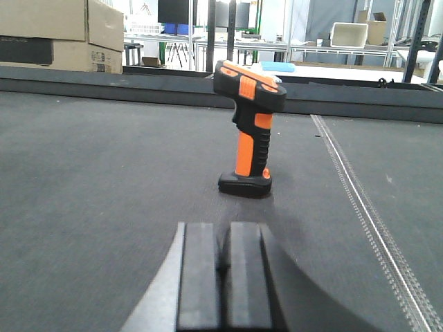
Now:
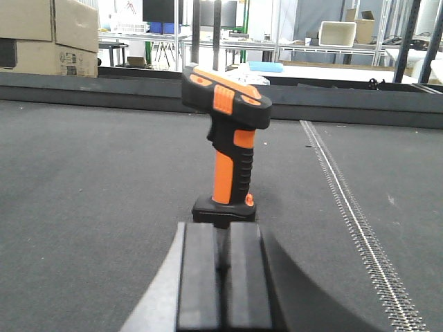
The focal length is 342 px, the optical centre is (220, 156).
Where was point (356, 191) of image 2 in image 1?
[358, 172]
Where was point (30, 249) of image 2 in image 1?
[90, 206]
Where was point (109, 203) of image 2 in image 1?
[148, 176]
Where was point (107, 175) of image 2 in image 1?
[143, 155]
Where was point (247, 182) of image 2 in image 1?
[265, 157]
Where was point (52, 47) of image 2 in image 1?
[85, 46]
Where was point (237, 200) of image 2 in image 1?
[256, 173]
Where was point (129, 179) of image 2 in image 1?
[162, 159]
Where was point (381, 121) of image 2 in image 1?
[386, 115]
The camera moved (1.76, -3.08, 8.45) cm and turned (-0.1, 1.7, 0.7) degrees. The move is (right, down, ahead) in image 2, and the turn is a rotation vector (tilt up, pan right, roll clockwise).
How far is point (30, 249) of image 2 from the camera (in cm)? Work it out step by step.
Match in image 1: (90, 206)
Lens distortion: small
Corrected for the turn = (90, 206) rotated by (0.1, -1.7, -0.7) degrees = (79, 208)
Disparity in x = 79 - 30 = 49 px
Pixels from centre = 79 - 220 = -141 px
Depth = (focal length * move right - pixels from centre * move ahead) / disparity = (342 * 1.76 - (-141) * 8.45) / 49 = (601.92 - (-1191.45)) / 49 = 1793.37 / 49 = 36.6 cm
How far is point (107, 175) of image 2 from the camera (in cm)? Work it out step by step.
Match in image 1: (143, 155)
Lens distortion: small
Corrected for the turn = (143, 155) rotated by (0.1, -1.7, -0.7) degrees = (132, 155)
Disparity in x = 132 - 107 = 25 px
Pixels from centre = 132 - 220 = -88 px
Depth = (focal length * move right - pixels from centre * move ahead) / disparity = (342 * 1.76 - (-88) * 8.45) / 25 = (601.92 - (-743.6)) / 25 = 1345.52 / 25 = 53.8 cm
